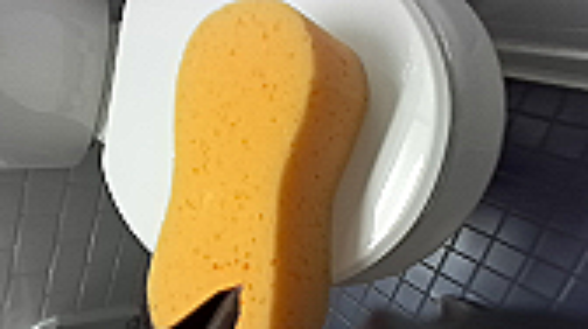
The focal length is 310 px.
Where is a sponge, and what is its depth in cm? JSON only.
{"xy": [271, 89], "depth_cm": 16.1}
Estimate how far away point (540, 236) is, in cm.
47.3
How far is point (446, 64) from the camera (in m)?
0.19
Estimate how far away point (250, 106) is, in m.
0.17
